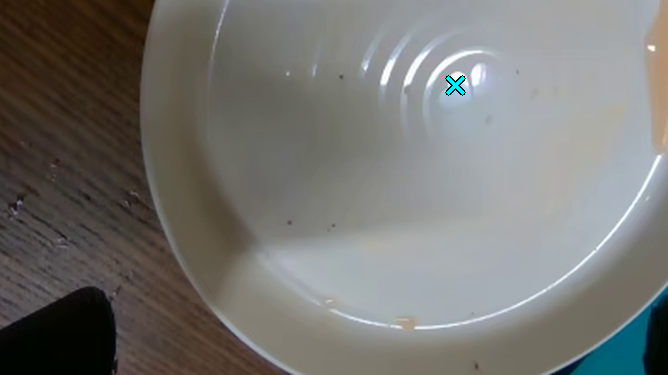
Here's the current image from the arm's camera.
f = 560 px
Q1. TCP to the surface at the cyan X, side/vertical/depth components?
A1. Travel 2.4 centimetres to the right, 0.6 centimetres up and 9.1 centimetres forward.

